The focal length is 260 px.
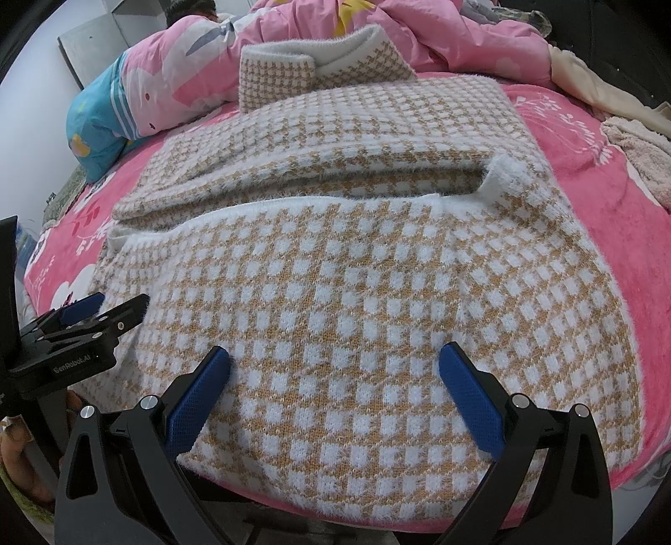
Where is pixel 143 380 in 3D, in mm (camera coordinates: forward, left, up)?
(118, 116, -63)

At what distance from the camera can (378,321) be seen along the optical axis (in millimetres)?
111

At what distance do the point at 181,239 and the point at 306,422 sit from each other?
0.460 feet

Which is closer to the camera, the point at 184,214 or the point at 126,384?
the point at 126,384

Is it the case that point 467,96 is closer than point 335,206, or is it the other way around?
point 335,206

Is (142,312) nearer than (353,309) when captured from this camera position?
No

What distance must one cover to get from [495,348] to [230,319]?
12.3cm

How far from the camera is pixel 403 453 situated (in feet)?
0.275

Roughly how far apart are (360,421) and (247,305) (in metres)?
0.072

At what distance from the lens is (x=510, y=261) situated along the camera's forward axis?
11.1cm

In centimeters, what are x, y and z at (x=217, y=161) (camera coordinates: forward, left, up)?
(19.3, 9.9, 10.2)

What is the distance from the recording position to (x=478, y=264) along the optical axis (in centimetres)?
11.4

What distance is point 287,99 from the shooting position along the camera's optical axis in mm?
210

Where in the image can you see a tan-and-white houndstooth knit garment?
(344, 260)

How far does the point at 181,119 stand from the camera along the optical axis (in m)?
0.465

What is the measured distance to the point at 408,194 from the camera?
0.145m

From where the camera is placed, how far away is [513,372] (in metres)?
0.086

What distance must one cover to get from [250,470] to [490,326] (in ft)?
0.412
